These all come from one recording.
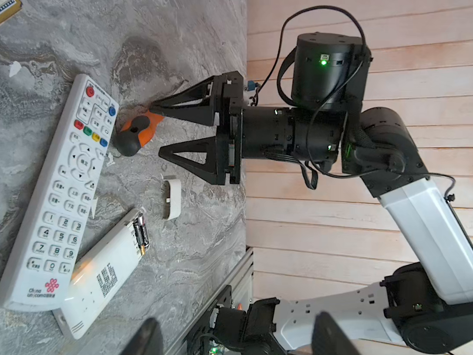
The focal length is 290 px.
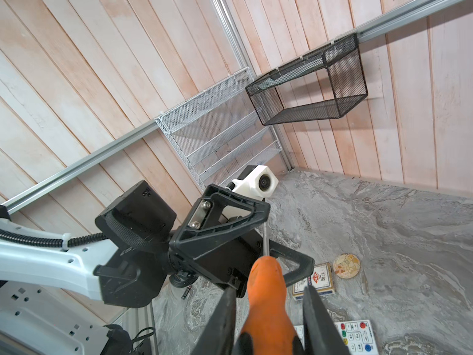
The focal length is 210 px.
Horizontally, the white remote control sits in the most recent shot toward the right.
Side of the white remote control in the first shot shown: left.
